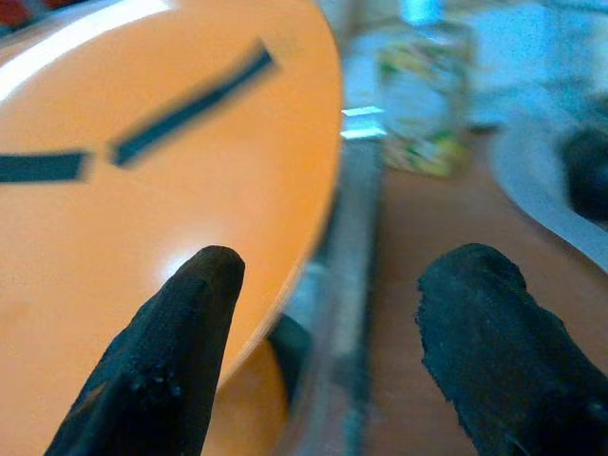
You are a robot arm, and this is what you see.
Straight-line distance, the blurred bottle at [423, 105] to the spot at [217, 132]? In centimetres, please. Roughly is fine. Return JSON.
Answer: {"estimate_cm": 20}
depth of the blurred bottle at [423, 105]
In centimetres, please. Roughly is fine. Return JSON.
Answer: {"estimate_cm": 31}
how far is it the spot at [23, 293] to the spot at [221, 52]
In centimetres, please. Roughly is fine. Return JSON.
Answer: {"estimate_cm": 14}
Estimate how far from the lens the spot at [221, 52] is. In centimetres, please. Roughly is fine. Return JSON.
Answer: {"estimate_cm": 19}
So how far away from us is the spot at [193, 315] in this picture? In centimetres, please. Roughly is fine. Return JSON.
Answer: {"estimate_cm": 7}
